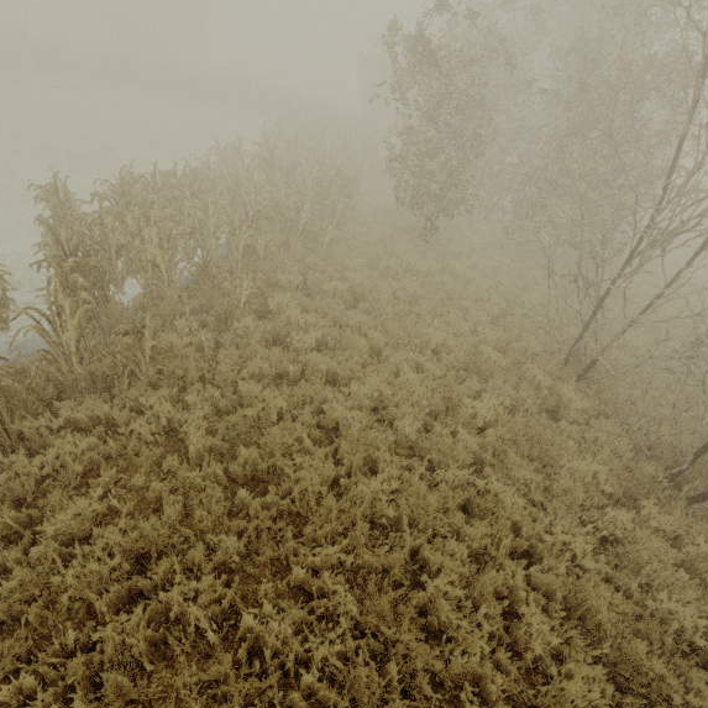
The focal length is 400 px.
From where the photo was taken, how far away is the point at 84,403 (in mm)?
5446

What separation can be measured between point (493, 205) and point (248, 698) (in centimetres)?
1647

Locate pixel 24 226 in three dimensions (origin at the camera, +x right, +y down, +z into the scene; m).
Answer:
(-8.98, -3.45, 10.98)

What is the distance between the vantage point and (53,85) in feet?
81.5

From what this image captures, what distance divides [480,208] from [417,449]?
14215 mm

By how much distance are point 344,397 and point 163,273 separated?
4.45 metres

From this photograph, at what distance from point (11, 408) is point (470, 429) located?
6373 millimetres

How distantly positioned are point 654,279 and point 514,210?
5937 millimetres

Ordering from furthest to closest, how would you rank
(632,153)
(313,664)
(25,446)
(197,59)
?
1. (197,59)
2. (632,153)
3. (25,446)
4. (313,664)

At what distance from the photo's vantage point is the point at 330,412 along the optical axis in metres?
6.13

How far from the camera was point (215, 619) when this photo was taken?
386 cm

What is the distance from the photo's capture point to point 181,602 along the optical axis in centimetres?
367

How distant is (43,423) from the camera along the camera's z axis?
16.1 ft

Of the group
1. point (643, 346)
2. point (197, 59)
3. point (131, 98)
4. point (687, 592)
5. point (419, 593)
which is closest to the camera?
point (419, 593)

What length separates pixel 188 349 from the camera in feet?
22.5

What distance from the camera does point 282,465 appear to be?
204 inches

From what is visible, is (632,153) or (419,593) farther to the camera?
(632,153)

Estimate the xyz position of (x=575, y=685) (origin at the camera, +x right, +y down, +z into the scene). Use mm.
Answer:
(2044, 3059, 3528)

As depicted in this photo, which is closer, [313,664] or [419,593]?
[313,664]

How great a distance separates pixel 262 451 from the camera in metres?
5.34

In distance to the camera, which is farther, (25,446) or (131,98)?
(131,98)

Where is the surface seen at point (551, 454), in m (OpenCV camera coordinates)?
(3.10, 1.57, 6.11)

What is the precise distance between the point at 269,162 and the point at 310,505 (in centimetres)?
1295
